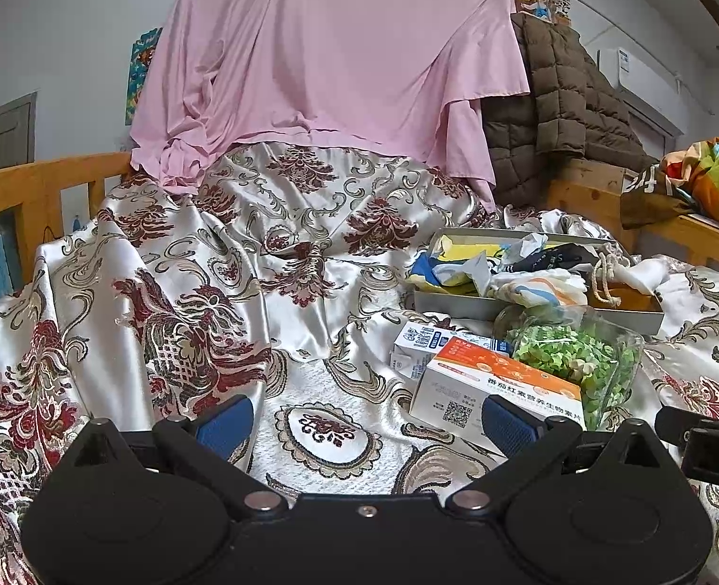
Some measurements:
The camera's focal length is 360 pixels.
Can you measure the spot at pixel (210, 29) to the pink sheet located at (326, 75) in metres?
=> ~0.458 m
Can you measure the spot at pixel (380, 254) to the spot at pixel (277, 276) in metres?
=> ~0.218 m
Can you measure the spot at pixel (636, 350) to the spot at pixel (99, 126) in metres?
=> ~1.553 m
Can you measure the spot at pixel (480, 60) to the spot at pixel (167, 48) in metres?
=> ~1.004 m
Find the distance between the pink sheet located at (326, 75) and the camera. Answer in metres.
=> Around 0.986 m.
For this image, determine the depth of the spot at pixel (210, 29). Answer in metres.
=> Its depth is about 0.881 m.
